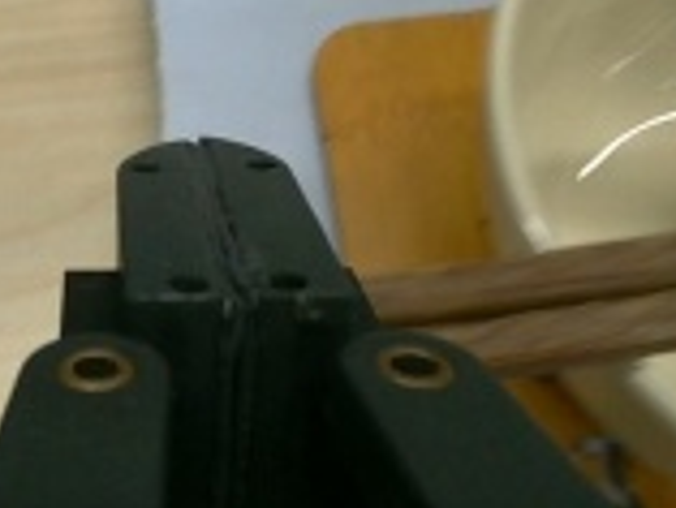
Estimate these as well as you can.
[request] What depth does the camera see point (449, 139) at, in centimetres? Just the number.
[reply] 21.4
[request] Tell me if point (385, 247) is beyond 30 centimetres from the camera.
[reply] No.
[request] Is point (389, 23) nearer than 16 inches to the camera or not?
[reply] Yes.
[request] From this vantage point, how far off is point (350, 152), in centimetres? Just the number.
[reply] 21.0
